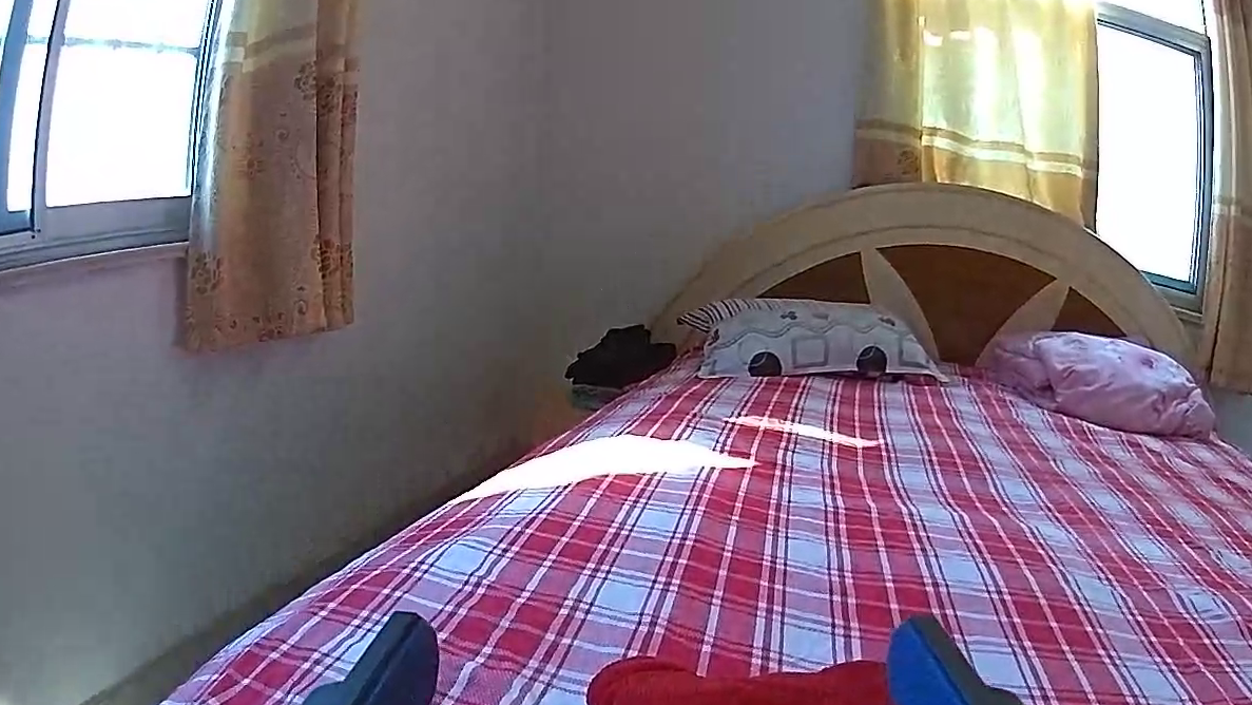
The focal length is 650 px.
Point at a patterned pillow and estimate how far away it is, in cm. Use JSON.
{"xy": [812, 350], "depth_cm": 148.7}
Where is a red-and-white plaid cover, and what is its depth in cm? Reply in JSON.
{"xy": [865, 561], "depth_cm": 65.0}
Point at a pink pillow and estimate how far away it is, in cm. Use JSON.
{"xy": [1118, 382], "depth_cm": 129.3}
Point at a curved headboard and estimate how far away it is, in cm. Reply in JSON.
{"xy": [949, 255], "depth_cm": 175.1}
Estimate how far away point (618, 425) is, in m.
1.092
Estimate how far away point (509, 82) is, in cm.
184.1
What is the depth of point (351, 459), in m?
1.529
